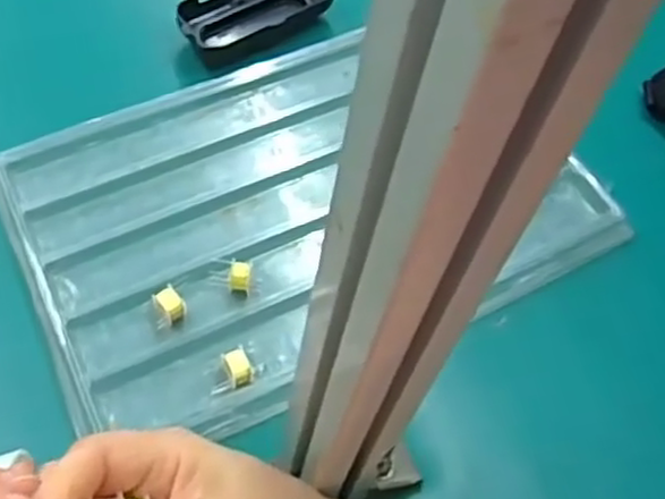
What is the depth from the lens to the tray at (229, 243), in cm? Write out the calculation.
Edges: (58, 382), (608, 192)
Actual size across the view ≈ 34.4 cm
Size in pixels = sqrt((608 - 58)^2 + (382 - 192)^2) = 582 px
Focal length ≈ 780 px
Distance = focal length * actual size / size in pixels = 780 * 34.4 / 582 = 46.1 cm
